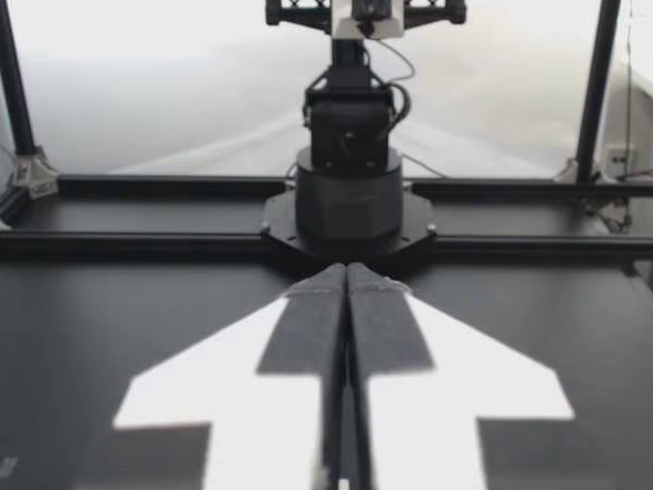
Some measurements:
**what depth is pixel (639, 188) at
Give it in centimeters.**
Roughly 85.3 centimeters

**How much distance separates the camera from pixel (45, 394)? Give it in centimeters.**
Roughly 56.1 centimeters

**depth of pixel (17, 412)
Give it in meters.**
Roughly 0.544 meters

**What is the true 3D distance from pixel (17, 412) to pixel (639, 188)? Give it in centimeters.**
Roughly 72.0 centimeters

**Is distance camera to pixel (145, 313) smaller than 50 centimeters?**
No

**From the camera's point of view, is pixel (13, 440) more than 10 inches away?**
Yes

